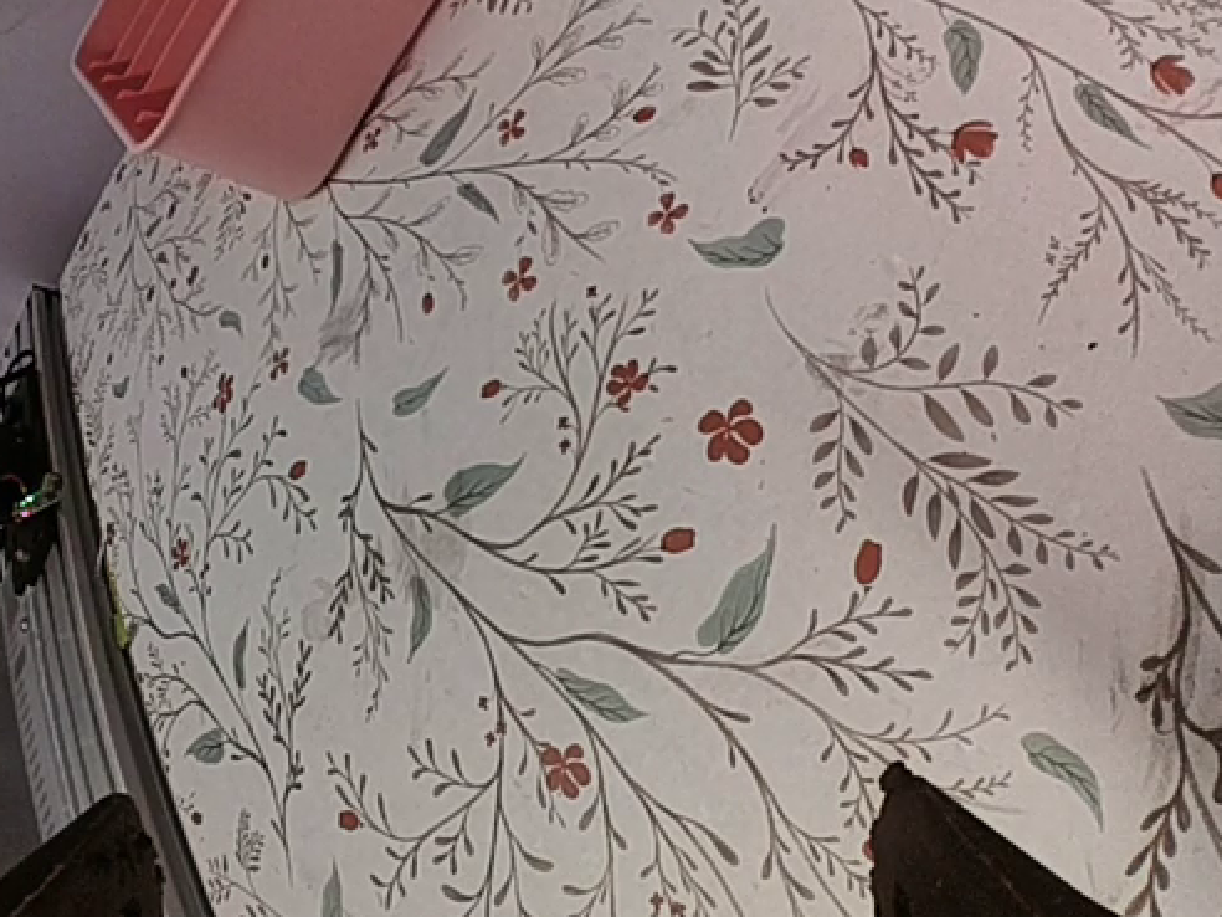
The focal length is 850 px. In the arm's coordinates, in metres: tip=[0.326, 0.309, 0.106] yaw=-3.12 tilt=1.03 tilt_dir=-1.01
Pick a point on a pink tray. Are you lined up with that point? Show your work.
Pink tray: at (247, 33)
Where the gripper would land if it went straight down: (814, 778)
Gap right in the image ≈ -0.152 m
Gap up in the image ≈ 0.267 m
Image right, in the arm's axes = (cos(yaw), sin(yaw)) = (cos(-3.12), sin(-3.12)) = (-1.000, -0.022)
Image up, in the arm's axes = (-sin(yaw), cos(yaw)) = (0.022, -1.000)
Move = gap right * image right + gap up * image up = -0.152 * (-1.000, -0.022) + 0.267 * (0.022, -1.000) = (0.158, -0.264) m
Goal = tip + move = (0.326, 0.309) + (0.158, -0.264) = (0.484, 0.045) m
Length of the move = sqrt(0.158^2 + (-0.264)^2) = 0.308 m
Lined up (within 0.02 m)? 0.308 >= 0.02, so no
